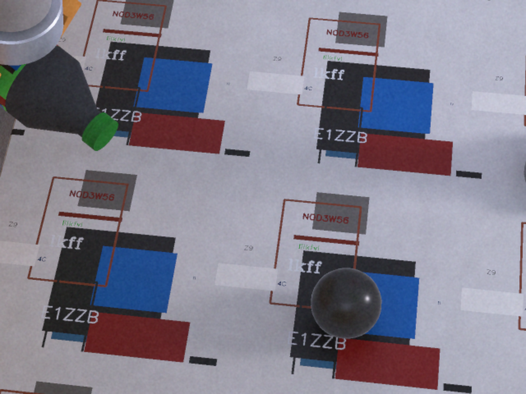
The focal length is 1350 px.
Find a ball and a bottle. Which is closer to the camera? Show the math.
Ball: pixel (346, 303), depth ~ 123.5 cm
Bottle: pixel (55, 98), depth ~ 108.7 cm
Comparison: 108.7 < 123.5
Closer: bottle
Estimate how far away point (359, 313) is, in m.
1.24
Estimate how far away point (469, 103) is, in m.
1.43
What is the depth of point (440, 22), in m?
1.49
